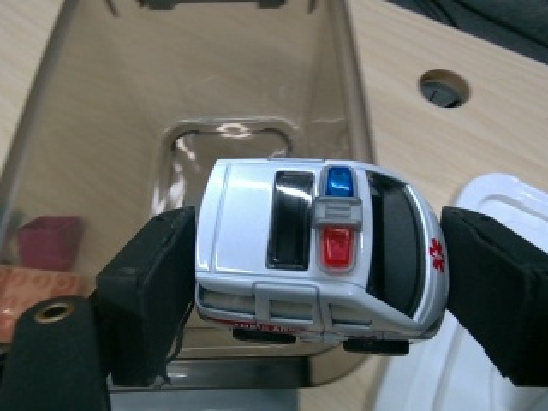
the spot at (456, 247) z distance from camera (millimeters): 86
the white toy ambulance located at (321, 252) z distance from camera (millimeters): 79
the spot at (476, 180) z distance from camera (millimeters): 294
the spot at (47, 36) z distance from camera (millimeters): 390
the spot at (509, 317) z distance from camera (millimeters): 69
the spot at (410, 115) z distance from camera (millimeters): 336
